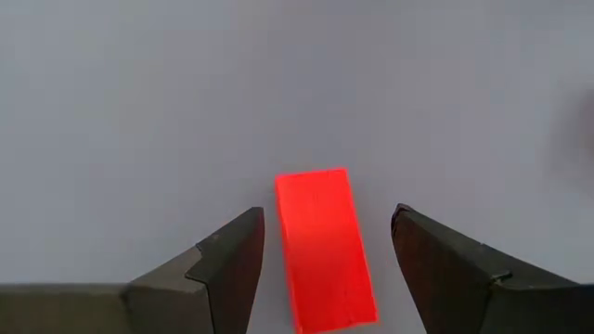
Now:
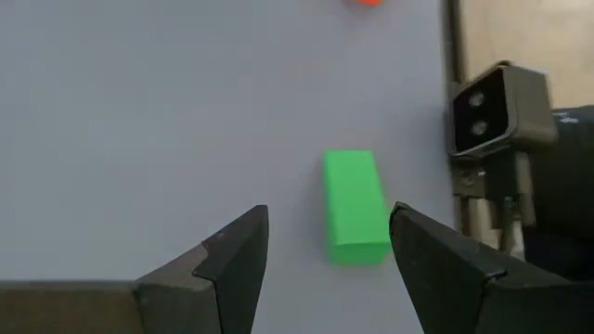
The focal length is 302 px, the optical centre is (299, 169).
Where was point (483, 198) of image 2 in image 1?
out of view
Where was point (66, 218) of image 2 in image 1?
out of view
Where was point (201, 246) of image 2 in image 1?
on the gripper
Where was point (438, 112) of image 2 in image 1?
out of view
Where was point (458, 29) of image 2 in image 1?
out of view
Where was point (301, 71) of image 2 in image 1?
[542, 258]
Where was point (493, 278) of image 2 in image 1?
on the gripper
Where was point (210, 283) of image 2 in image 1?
on the gripper
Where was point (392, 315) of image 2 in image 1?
out of view
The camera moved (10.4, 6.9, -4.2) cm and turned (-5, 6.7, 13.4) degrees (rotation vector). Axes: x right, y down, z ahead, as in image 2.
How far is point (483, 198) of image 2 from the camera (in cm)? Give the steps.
Match in image 1: out of view, so can't triangulate
Depth ≈ 19.2 cm
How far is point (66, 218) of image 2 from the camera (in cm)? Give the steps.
Match in image 1: out of view, so can't triangulate
Depth ≈ 15.7 cm
